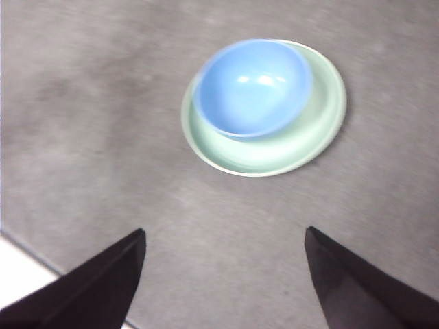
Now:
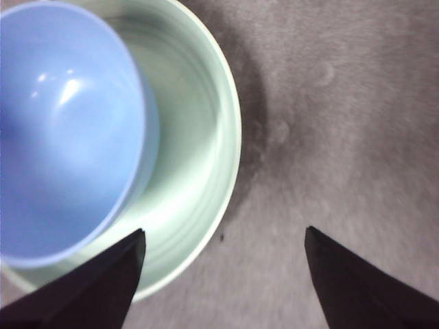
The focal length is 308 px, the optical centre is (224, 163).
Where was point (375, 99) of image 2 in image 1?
[406, 111]
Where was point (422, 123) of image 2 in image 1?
[428, 124]
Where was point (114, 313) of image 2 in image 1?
on the gripper
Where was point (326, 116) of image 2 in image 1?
[380, 115]
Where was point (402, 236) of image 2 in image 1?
[415, 172]
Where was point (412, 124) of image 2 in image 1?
[423, 124]
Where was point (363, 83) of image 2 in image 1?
[401, 103]
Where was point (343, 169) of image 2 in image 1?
[387, 139]
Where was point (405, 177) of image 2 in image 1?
[418, 146]
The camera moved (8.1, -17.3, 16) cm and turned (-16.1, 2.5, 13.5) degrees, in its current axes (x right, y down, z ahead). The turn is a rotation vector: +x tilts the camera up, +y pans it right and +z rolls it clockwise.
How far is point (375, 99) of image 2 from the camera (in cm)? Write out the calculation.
In image 1: (406, 111)
Lens distortion: small
Without the rotation = (406, 111) rotated by (16.1, -2.5, -13.5) degrees = (379, -27)
Disparity in y = -27 - 99 = -126 px
Pixels from centre = -27 - 163 = -190 px
Depth = (focal length * move down - pixels from centre * move ahead) / disparity = (308 * (-17.3) - (-190) * 16) / (-126) = (-5328.4 - (-3040)) / (-126) = -2288.4 / (-126) = 18.2 cm
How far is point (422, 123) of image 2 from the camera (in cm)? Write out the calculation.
In image 1: (428, 124)
Lens distortion: small
Without the rotation = (428, 124) rotated by (16.1, -2.5, -13.5) degrees = (403, -17)
Disparity in y = -17 - 123 = -140 px
Pixels from centre = -17 - 163 = -180 px
Depth = (focal length * move down - pixels from centre * move ahead) / disparity = (308 * (-17.3) - (-180) * 16) / (-140) = (-5328.4 - (-2880)) / (-140) = -2448.4 / (-140) = 17.5 cm
